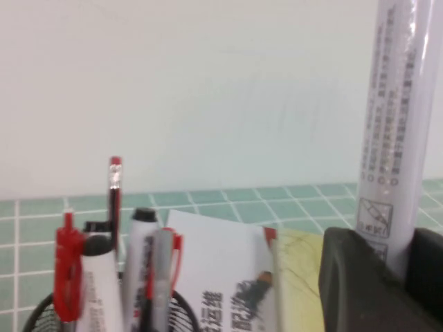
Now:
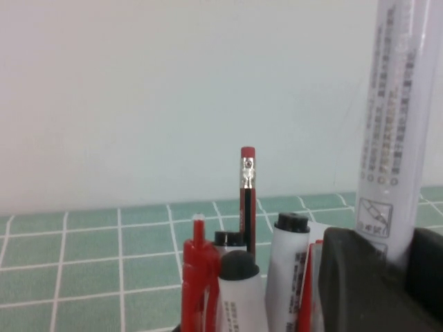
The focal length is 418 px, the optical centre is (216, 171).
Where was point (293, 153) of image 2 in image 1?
[182, 154]
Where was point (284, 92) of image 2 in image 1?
[173, 102]
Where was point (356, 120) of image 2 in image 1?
[235, 129]
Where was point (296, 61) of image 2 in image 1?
[183, 77]
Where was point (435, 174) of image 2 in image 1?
[301, 176]
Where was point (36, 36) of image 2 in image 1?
out of view
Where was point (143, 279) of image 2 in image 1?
[36, 263]
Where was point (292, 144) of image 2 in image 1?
[181, 147]
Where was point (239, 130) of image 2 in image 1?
[134, 133]
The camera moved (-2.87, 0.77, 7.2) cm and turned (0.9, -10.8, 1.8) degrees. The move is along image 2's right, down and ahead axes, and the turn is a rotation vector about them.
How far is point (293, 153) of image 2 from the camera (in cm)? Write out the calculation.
In image 1: (182, 154)
Lens distortion: small
With the camera's turn undone = (182, 154) rotated by (-0.9, 10.8, -1.8) degrees = (261, 160)
Shift in x = 261 - 293 = -32 px
Pixels from centre = 261 - 216 = 45 px
Depth = (focal length * move right - pixels from centre * move ahead) / shift = (418 * (-2.87) - 45 * 7.2) / (-32) = (-1199.66 - 324) / (-32) = -1523.66 / (-32) = 47.6 cm
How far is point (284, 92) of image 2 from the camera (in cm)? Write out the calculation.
In image 1: (173, 102)
Lens distortion: small
With the camera's turn undone = (173, 102) rotated by (-0.9, 10.8, -1.8) degrees = (250, 109)
Shift in x = 250 - 284 = -34 px
Pixels from centre = 250 - 216 = 34 px
Depth = (focal length * move right - pixels from centre * move ahead) / shift = (418 * (-2.87) - 34 * 7.2) / (-34) = (-1199.66 - 244.8) / (-34) = -1444.46 / (-34) = 42.5 cm
